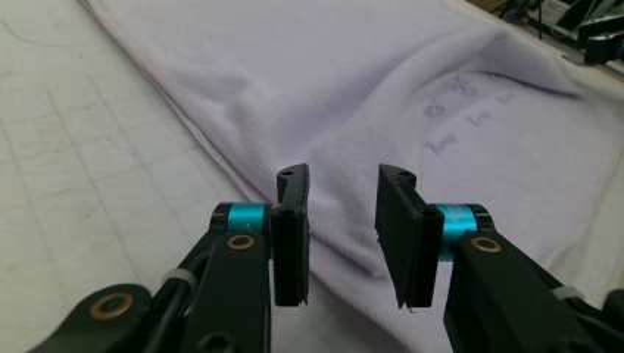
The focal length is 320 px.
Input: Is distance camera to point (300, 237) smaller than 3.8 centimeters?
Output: No
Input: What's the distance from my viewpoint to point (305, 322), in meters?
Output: 0.110 meters
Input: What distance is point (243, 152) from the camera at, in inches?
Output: 5.7 inches
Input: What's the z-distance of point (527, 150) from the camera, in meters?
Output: 0.217 meters
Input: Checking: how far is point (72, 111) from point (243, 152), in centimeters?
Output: 8.5 centimeters
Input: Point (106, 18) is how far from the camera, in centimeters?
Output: 20.9 centimeters
